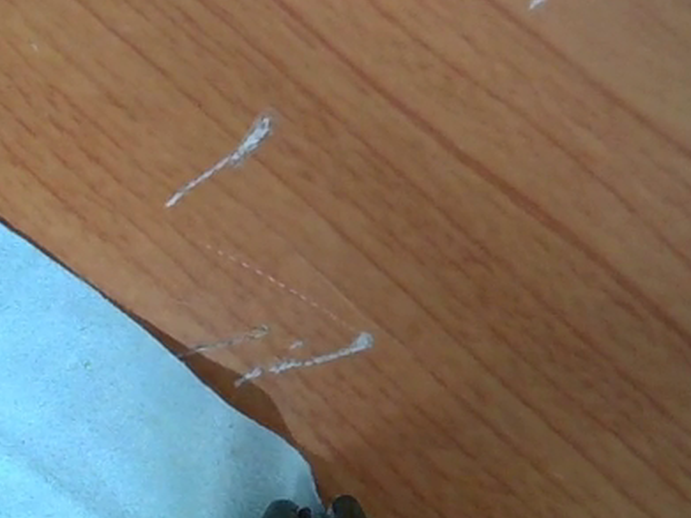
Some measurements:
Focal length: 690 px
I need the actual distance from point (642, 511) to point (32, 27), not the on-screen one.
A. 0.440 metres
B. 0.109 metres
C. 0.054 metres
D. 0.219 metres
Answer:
B
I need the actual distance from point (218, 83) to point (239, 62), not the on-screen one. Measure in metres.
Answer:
0.004 metres.
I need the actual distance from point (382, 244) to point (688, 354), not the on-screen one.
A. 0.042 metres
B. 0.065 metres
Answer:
A
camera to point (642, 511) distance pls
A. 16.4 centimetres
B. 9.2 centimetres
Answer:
B
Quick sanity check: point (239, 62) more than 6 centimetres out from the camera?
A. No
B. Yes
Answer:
B
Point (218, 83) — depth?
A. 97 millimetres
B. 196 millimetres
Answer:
A
